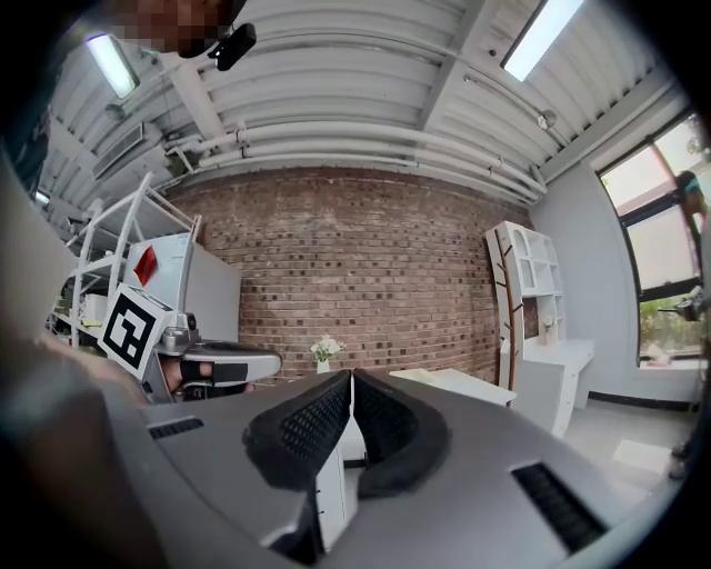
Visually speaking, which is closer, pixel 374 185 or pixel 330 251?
pixel 330 251

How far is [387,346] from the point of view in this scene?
1125 mm

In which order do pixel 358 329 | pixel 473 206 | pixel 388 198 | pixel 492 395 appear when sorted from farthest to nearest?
pixel 473 206
pixel 388 198
pixel 358 329
pixel 492 395

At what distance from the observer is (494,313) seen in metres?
1.26

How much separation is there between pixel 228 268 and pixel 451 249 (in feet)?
5.53

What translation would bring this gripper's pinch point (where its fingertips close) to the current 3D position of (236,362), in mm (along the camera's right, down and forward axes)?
(-102, 17, 23)

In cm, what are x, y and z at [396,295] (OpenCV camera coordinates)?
(30.8, 5.7, 119.8)

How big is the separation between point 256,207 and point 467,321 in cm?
200.1

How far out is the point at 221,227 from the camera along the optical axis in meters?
1.15

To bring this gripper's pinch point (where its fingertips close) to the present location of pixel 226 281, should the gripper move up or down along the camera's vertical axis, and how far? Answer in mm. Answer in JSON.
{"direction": "up", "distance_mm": 86}

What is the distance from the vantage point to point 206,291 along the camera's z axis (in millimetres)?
673

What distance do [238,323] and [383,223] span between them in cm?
133.8

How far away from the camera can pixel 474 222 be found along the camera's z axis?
55.92 inches

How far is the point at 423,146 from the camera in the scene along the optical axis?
1.21m

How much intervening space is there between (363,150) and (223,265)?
1.36 m

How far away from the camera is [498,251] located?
1201 mm

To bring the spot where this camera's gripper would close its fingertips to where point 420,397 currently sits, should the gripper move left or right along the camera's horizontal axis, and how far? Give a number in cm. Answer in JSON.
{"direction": "right", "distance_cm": 3.5}

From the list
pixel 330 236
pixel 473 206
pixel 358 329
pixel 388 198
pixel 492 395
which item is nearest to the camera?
pixel 492 395

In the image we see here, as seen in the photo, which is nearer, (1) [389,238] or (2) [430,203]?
(1) [389,238]

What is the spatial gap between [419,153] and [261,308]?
69.92 inches

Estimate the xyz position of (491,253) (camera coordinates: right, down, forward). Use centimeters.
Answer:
(127.3, -30.8, 127.7)

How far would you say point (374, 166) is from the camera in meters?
1.40

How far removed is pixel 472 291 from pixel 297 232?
5.022ft

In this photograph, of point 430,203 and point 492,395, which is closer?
point 492,395

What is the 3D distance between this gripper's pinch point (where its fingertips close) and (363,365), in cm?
109.3

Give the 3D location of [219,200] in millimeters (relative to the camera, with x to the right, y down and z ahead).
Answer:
(-1229, -795, 1188)

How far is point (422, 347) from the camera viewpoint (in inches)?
45.23
